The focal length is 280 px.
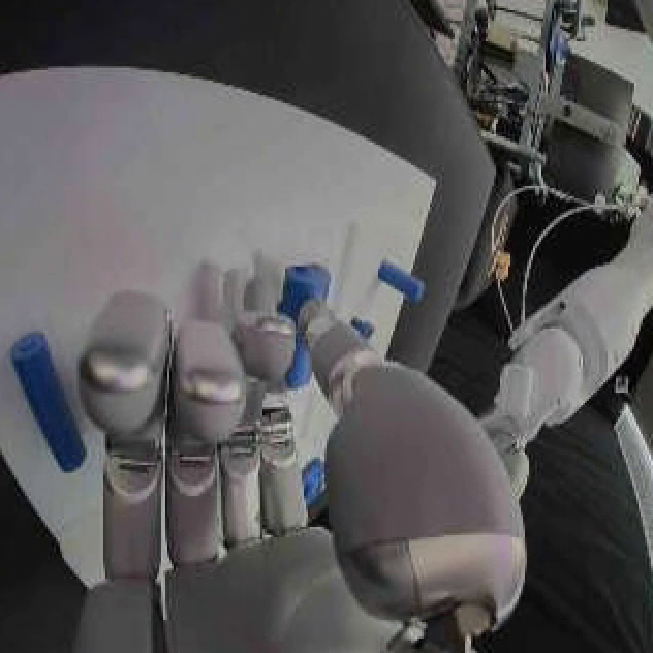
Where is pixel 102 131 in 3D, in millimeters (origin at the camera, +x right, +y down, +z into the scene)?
(-74, -57, 68)

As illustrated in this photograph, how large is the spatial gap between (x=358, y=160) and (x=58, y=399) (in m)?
0.194

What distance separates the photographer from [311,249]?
0.574ft

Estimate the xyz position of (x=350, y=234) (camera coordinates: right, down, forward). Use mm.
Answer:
(18, -54, 201)

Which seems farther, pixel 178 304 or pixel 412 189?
pixel 412 189

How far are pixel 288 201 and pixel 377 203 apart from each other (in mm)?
94

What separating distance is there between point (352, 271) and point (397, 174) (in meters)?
0.080

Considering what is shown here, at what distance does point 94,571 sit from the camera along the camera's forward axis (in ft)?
0.360

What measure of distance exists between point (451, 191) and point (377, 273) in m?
0.201

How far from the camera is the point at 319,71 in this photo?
0.132m

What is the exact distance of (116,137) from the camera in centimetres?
7.3

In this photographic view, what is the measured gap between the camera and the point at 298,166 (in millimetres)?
143

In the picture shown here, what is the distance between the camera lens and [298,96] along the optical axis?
5.11 inches

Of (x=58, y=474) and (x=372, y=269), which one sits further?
(x=372, y=269)

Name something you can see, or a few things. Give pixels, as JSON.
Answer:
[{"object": "cylinder", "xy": [48, 403]}]

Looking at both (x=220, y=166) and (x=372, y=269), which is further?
(x=372, y=269)

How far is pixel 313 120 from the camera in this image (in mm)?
137

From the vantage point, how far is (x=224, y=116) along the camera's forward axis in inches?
4.01
